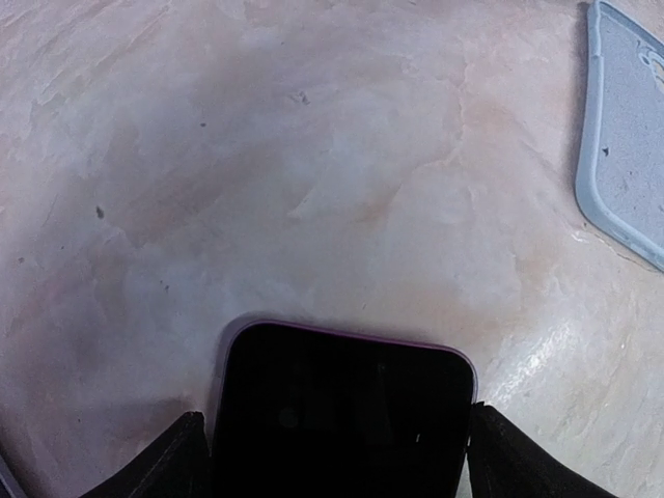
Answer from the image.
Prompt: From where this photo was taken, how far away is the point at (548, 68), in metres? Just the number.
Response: 0.131

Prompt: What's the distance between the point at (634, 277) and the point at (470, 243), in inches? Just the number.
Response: 3.1

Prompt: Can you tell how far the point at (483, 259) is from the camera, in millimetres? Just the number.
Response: 111

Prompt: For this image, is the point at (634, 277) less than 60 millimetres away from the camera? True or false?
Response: False

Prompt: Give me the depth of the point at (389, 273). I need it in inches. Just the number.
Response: 4.3

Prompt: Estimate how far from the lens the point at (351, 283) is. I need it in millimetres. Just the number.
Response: 109

